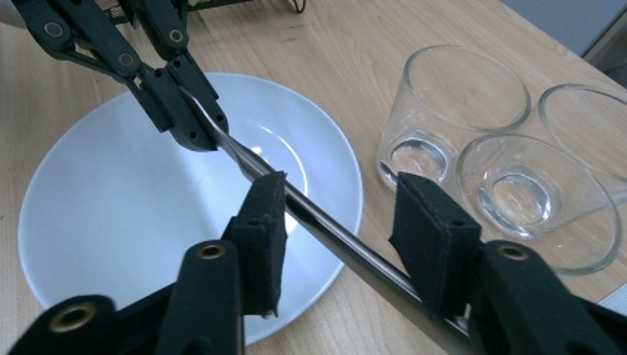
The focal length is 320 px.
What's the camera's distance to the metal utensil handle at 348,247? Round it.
Looks like 9cm.
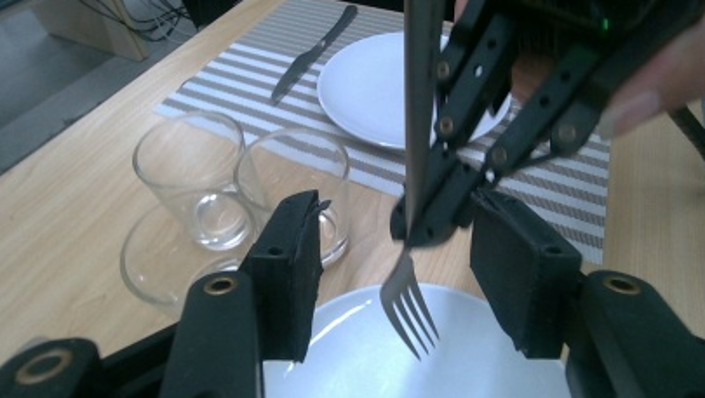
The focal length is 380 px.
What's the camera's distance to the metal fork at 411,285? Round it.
Looks like 19cm.
